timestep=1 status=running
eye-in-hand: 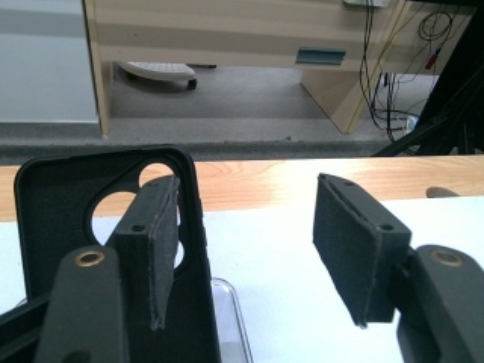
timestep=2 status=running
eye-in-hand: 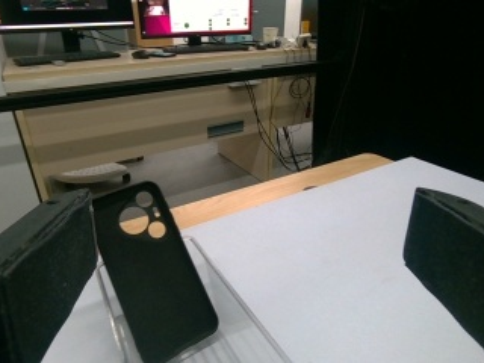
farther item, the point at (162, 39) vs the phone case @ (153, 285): point at (162, 39)
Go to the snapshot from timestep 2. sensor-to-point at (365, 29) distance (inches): 56.1
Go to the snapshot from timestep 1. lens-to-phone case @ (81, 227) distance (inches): 5.7
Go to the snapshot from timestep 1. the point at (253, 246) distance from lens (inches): 11.0
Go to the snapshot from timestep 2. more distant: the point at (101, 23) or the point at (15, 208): point at (101, 23)
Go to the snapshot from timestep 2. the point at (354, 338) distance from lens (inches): 12.8
